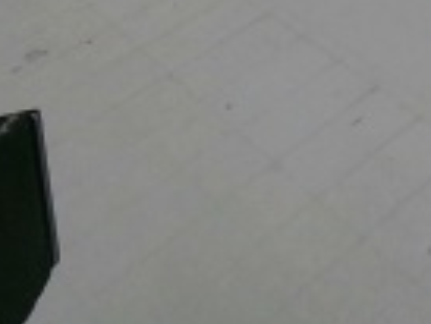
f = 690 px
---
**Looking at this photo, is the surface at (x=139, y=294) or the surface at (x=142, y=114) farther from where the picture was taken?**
the surface at (x=142, y=114)

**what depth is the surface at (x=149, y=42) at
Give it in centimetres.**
26.6 centimeters

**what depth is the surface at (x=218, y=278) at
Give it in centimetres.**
19.7 centimeters

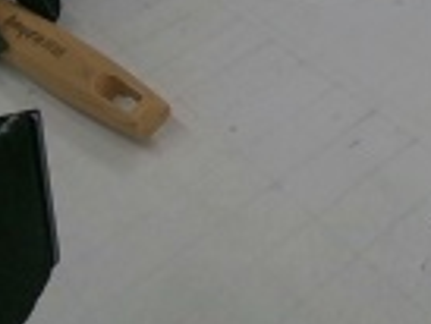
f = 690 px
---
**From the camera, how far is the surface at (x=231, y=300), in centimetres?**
20.6 centimeters

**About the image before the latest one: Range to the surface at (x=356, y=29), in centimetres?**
25.5 centimeters

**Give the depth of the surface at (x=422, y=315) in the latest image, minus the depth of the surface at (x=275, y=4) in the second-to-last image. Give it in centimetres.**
-7.8 centimeters

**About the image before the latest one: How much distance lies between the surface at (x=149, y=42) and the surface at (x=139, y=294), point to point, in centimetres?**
10.7 centimeters

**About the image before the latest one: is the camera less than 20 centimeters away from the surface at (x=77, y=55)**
no

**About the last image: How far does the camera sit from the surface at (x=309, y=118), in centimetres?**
24.9 centimeters

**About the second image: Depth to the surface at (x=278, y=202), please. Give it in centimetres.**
22.6 centimeters

